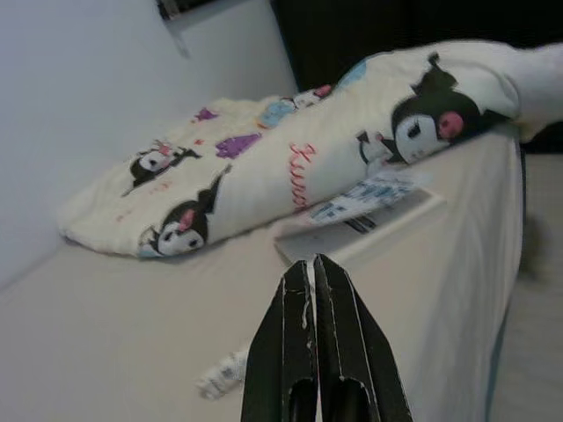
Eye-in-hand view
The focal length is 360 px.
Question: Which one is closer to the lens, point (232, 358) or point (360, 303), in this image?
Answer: Point (360, 303).

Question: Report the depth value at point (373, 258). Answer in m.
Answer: 0.416 m.

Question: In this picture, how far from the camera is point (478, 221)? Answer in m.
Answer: 0.435 m.

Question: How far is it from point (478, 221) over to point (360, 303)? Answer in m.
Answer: 0.412 m.

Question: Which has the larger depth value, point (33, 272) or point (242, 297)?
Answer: Point (33, 272).

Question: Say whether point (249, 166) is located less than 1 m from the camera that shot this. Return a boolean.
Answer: True

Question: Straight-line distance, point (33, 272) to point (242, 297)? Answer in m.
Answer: 0.597 m.

